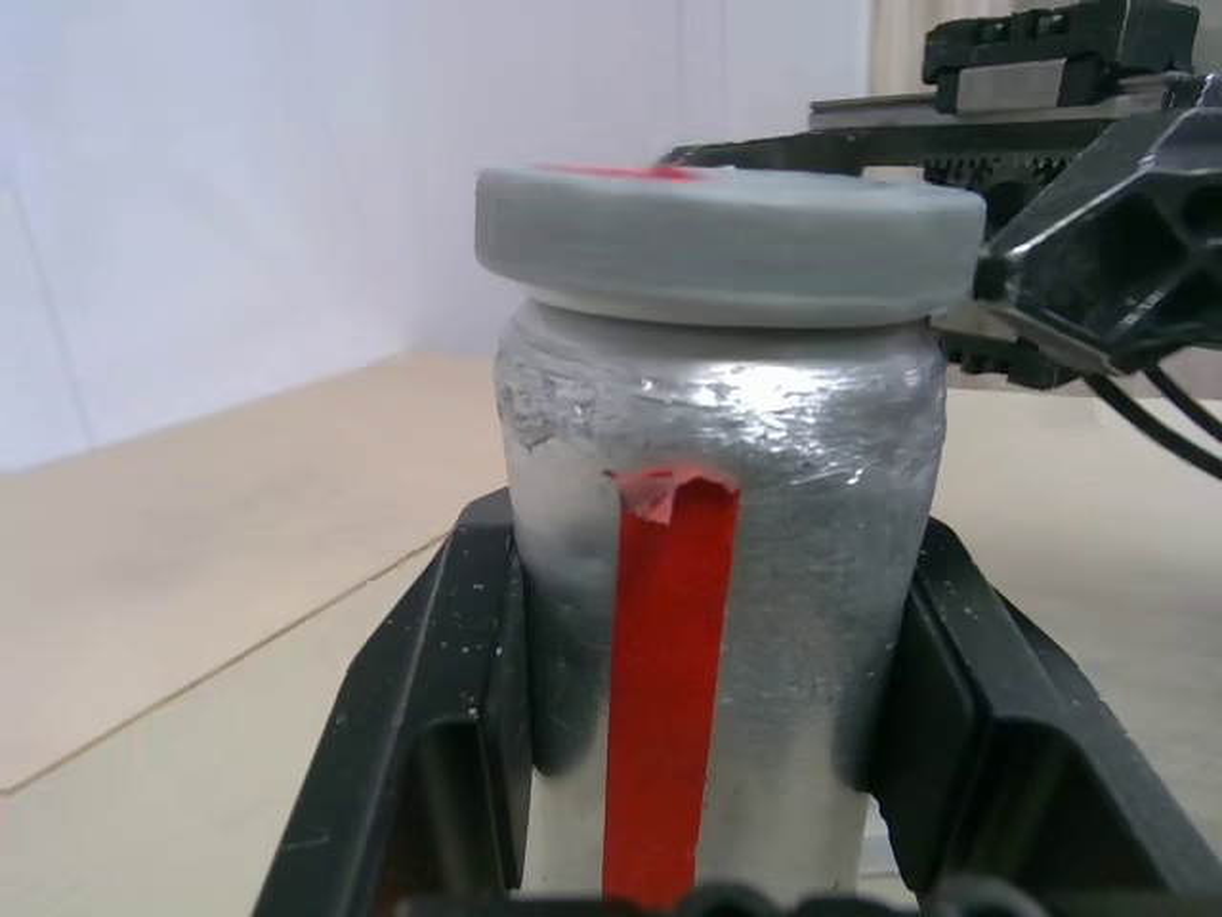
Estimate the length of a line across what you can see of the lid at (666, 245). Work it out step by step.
Physical size ≈ 4.1 cm
Edge pixels: (474, 237), (975, 258)
Apparent size = √((975 - 474)² + (258 - 237)²) = 501 px
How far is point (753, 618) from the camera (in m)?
0.062
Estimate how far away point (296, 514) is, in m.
0.403
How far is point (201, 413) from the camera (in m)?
0.624
